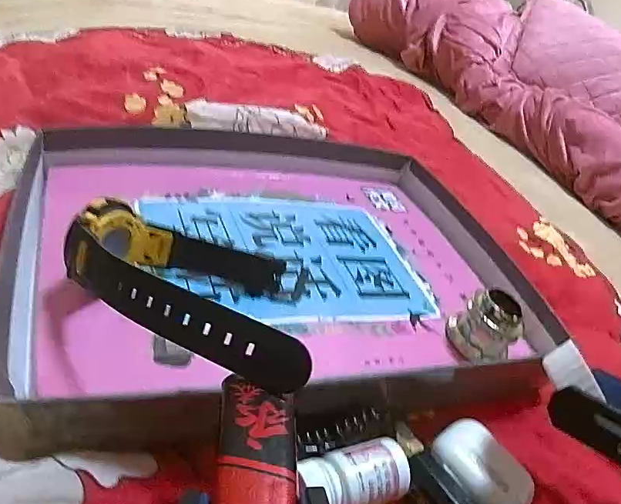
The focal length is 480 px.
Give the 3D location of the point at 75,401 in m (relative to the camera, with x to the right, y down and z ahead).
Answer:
(-0.075, 0.045, 0.132)

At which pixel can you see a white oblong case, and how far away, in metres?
(484, 472), 0.189 metres

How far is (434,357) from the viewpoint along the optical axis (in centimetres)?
24.9

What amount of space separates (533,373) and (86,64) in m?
0.517

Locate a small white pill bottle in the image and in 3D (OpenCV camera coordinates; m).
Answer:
(360, 472), at (0.021, 0.082, 0.164)

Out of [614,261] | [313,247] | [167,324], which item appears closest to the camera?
[167,324]

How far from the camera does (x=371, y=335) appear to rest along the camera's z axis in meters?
0.246

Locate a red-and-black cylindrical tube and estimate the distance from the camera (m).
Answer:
(250, 497), 0.103 m

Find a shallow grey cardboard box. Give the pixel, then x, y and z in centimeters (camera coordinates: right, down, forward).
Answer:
(15, 272), at (-13.3, 0.2, 18.6)

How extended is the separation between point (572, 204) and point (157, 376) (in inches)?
28.82

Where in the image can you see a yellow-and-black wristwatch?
[138,258]

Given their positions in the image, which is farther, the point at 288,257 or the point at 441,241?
the point at 441,241

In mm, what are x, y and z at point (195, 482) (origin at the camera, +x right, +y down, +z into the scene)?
(-43, 85, 158)

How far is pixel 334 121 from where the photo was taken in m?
0.531

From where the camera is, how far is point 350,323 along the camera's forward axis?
0.813 feet

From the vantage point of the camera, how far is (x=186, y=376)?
18.8 centimetres

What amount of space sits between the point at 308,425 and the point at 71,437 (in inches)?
3.66

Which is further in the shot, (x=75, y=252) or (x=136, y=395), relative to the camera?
(x=75, y=252)

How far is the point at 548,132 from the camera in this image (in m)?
0.775

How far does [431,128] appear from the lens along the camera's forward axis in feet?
2.052

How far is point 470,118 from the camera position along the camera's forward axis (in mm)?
864

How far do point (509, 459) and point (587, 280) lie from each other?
1.004 ft
